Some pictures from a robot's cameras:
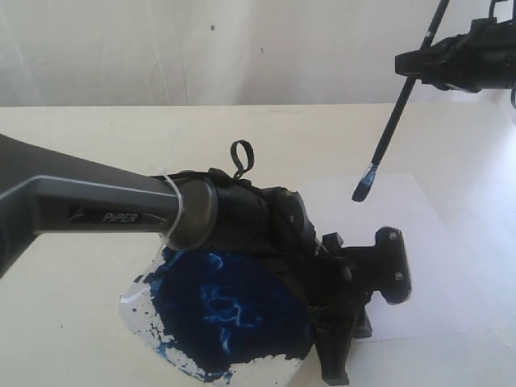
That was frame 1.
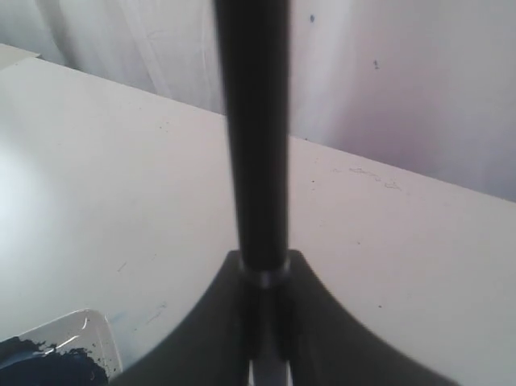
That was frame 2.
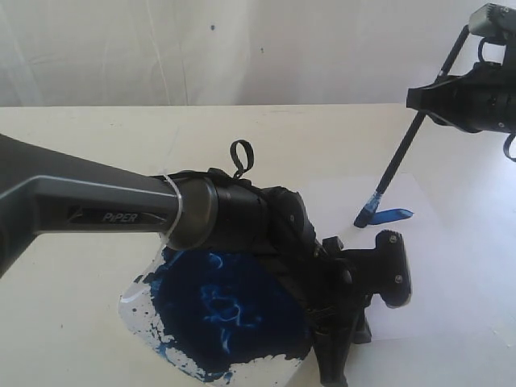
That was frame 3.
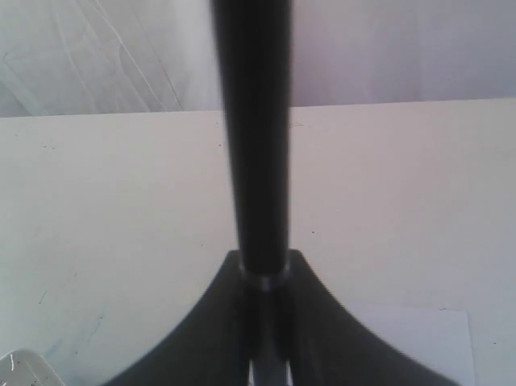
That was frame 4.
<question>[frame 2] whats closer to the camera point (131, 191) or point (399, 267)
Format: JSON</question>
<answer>{"estimate": "point (399, 267)"}</answer>
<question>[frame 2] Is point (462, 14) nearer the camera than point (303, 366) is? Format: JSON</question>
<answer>{"estimate": false}</answer>
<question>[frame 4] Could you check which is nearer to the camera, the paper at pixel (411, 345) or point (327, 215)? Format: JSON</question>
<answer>{"estimate": "paper at pixel (411, 345)"}</answer>
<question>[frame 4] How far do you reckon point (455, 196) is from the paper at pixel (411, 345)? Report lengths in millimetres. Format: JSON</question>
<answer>{"estimate_mm": 142}</answer>
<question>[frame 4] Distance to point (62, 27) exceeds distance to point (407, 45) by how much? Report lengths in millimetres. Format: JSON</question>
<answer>{"estimate_mm": 187}</answer>
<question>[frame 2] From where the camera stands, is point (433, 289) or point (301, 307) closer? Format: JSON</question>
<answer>{"estimate": "point (301, 307)"}</answer>
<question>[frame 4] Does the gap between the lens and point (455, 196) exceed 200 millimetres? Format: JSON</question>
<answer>{"estimate": true}</answer>
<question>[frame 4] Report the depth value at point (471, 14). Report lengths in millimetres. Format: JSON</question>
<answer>{"estimate_mm": 452}</answer>
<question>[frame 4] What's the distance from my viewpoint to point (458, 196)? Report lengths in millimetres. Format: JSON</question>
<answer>{"estimate_mm": 357}</answer>
